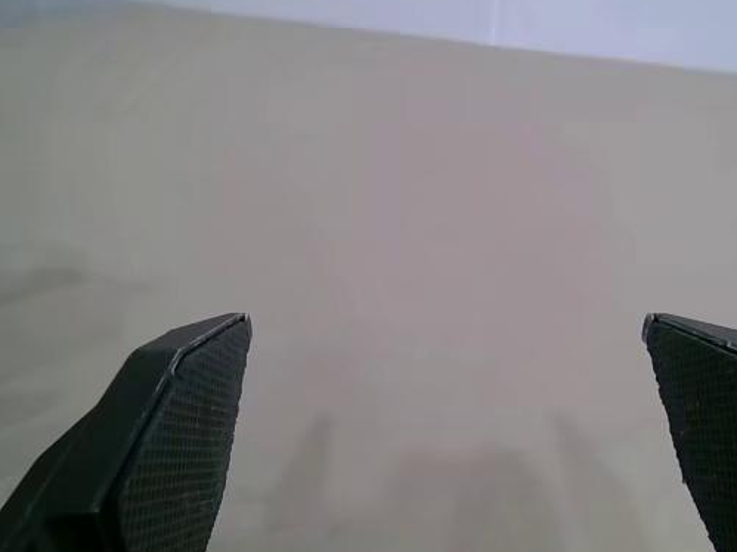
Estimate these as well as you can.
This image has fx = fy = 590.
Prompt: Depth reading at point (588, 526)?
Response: ~158 mm

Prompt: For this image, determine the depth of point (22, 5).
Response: ~918 mm

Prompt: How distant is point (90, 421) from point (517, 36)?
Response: ~638 mm

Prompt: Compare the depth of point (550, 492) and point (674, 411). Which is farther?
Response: Point (550, 492)

